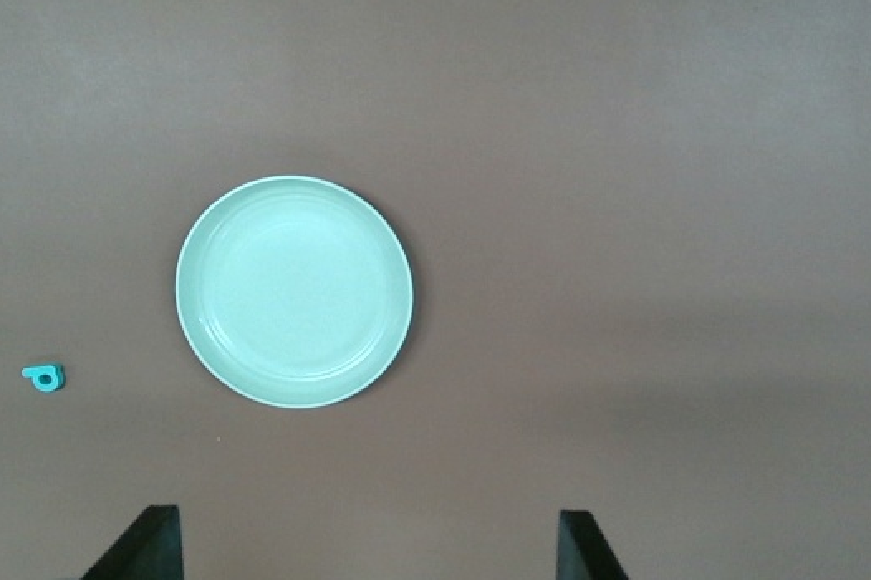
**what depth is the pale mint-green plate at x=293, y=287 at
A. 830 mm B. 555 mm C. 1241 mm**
B. 555 mm

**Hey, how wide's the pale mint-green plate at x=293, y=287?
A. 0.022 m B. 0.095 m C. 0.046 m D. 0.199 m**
D. 0.199 m

